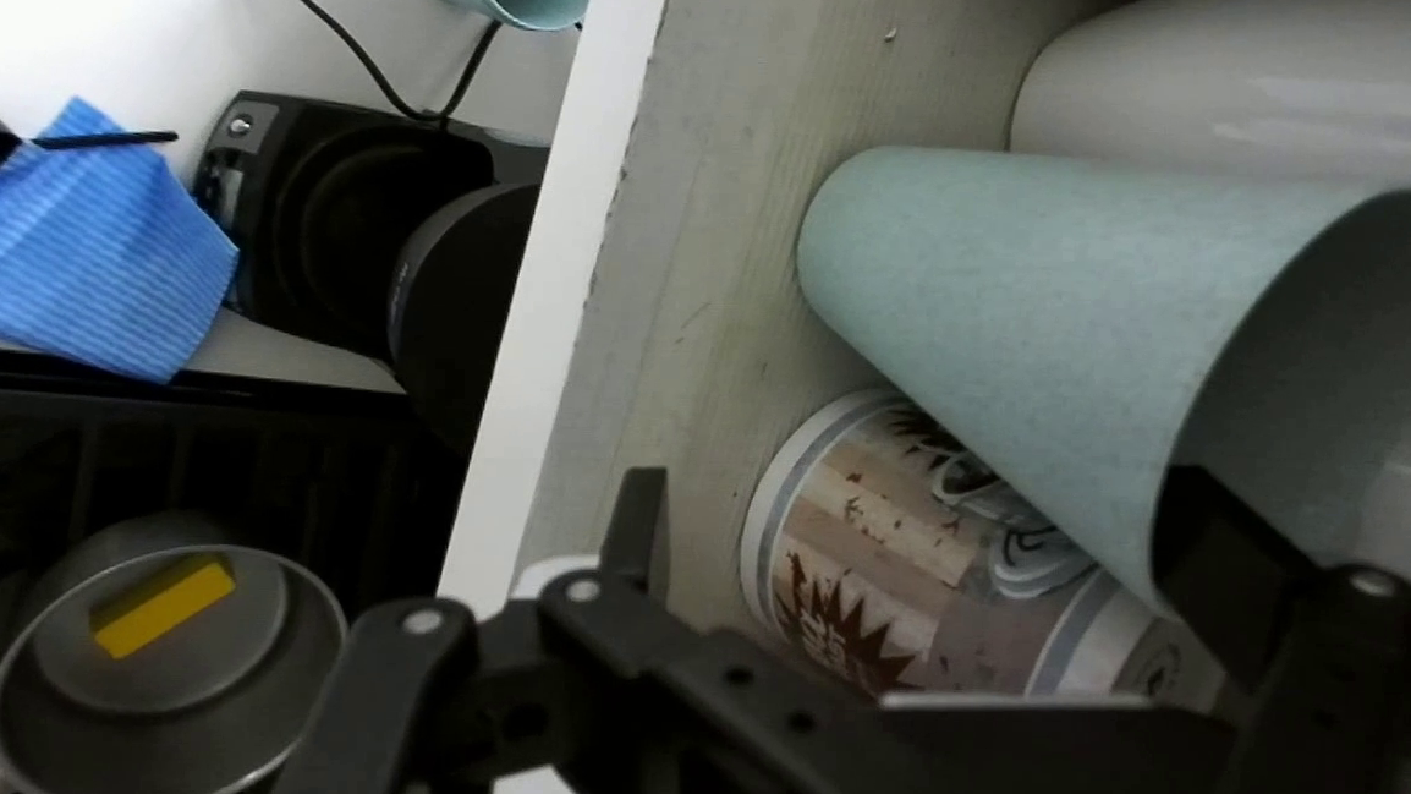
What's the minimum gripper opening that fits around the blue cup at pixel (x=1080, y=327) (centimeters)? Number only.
7.7
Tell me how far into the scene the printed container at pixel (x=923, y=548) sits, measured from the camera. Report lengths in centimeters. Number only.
23.0
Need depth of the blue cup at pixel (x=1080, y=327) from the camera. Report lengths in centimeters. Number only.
16.0
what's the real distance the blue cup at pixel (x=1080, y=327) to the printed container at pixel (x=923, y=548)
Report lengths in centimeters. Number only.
8.8
